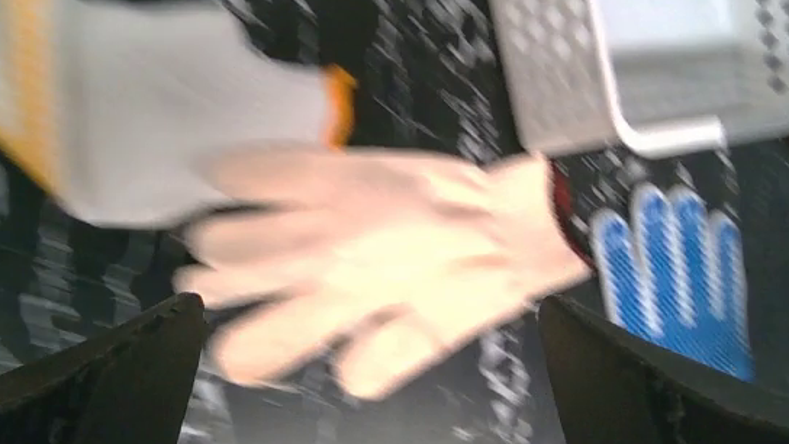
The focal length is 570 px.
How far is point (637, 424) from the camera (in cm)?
9.3
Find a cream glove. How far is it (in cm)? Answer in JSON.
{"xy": [402, 253], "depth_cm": 28.6}
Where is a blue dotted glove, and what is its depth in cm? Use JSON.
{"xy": [672, 273], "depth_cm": 36.0}
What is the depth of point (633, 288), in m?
0.35
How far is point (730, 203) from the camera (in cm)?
38.2
